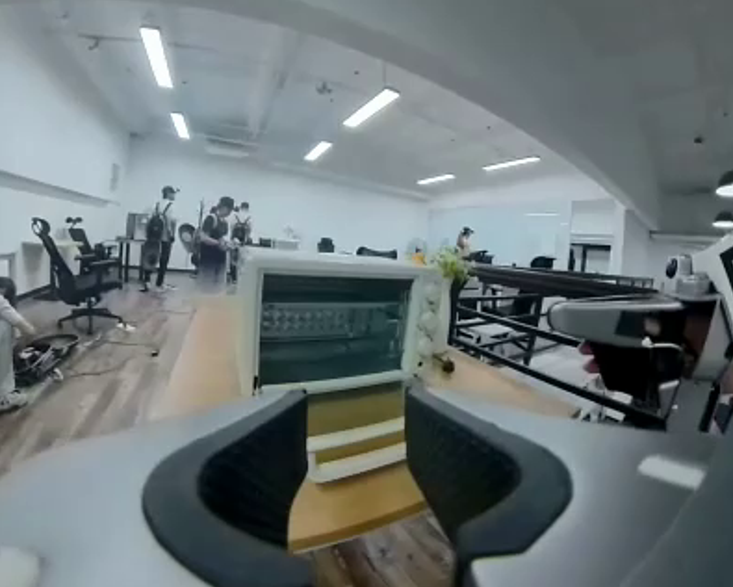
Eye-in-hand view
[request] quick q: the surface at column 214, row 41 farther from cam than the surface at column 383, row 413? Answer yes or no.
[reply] yes
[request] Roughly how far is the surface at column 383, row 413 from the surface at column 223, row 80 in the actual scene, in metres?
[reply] 4.76 m
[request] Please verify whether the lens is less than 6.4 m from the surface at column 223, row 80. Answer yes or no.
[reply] yes
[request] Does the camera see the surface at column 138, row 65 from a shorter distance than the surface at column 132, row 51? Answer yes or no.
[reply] no
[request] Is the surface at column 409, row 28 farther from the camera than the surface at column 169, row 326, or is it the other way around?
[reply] the surface at column 169, row 326
